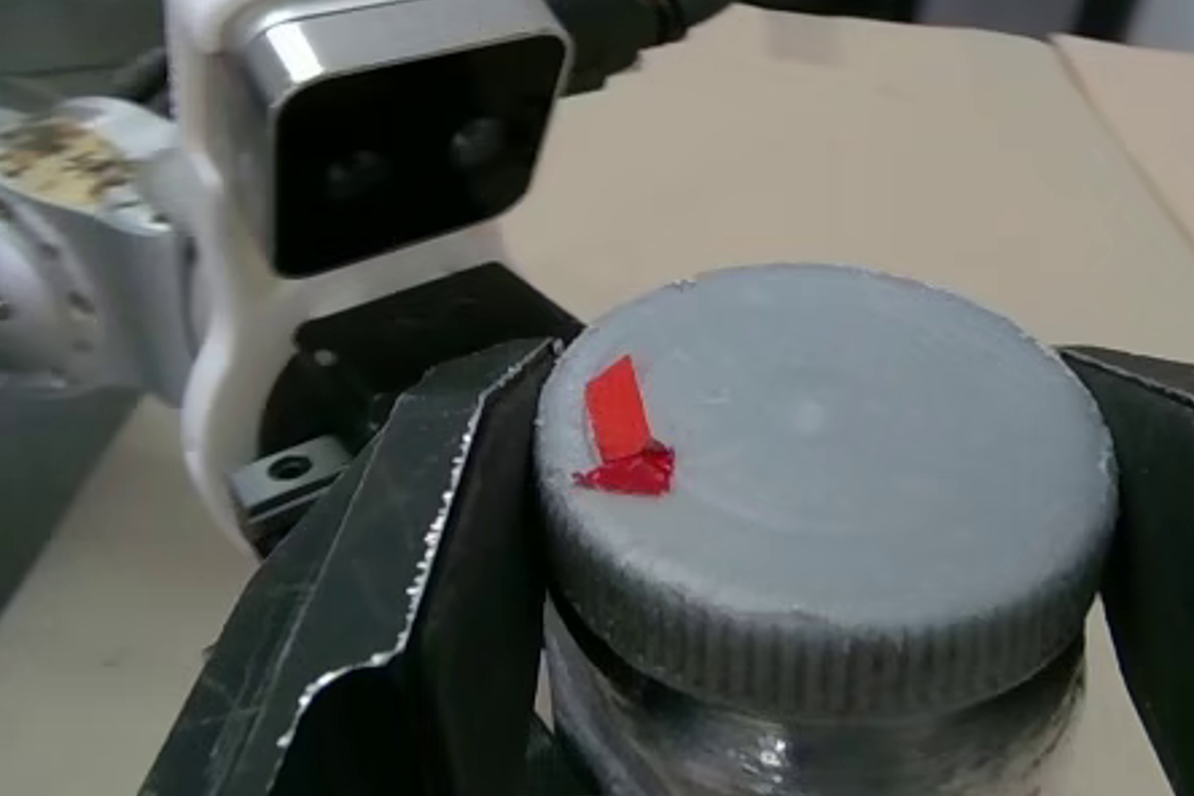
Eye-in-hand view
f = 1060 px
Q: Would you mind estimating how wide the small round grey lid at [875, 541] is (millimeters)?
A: 44 mm
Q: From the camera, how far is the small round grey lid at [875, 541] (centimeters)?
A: 7.6 cm
